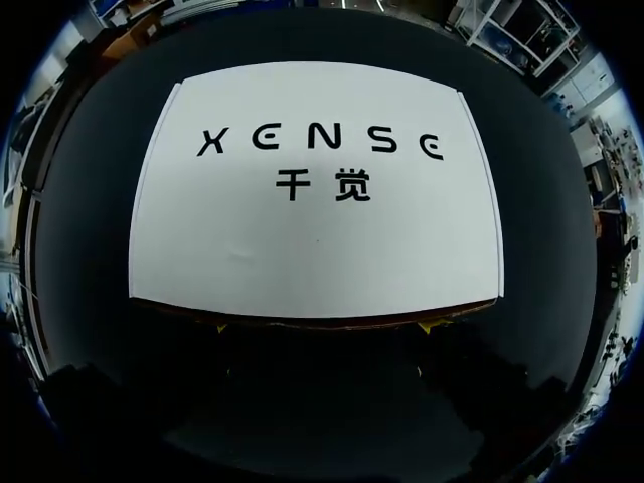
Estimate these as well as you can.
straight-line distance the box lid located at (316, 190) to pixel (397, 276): 4.3 centimetres
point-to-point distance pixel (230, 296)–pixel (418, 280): 6.8 centimetres
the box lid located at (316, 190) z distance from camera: 7.5 centimetres
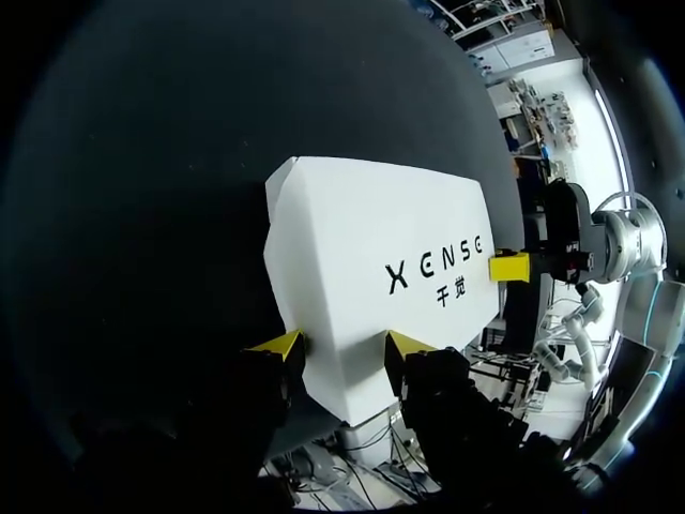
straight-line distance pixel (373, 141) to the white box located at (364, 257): 11.4 centimetres
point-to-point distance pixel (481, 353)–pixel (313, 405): 174.0 centimetres
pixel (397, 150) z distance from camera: 18.7 centimetres
